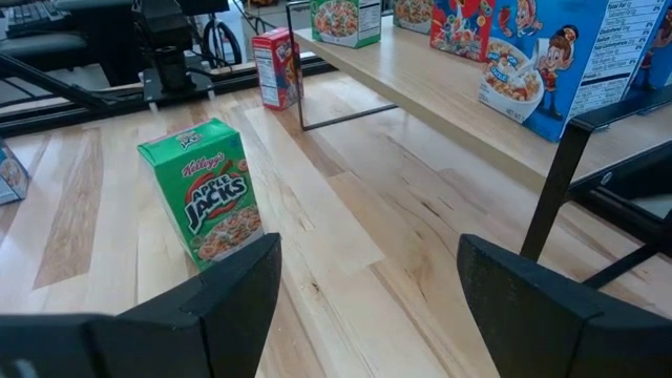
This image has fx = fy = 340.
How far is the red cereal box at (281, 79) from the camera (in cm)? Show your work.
Real size ≈ 12.4 cm
Edges: (272, 31), (286, 106)
Apparent size = √((286 - 272)² + (106 - 31)²) = 76 px
Distance from the camera = focal length × real size / apparent size = 340 × 12.4 / 76 = 55.5 cm
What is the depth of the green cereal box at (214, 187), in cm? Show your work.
Real size ≈ 7.4 cm
Edges: (166, 210), (248, 172)
Apparent size = √((248 - 166)² + (210 - 172)²) = 90 px
Distance from the camera = focal length × real size / apparent size = 340 × 7.4 / 90 = 28.0 cm
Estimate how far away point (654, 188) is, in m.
0.368
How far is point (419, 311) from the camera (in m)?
0.278
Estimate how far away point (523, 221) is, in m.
0.358
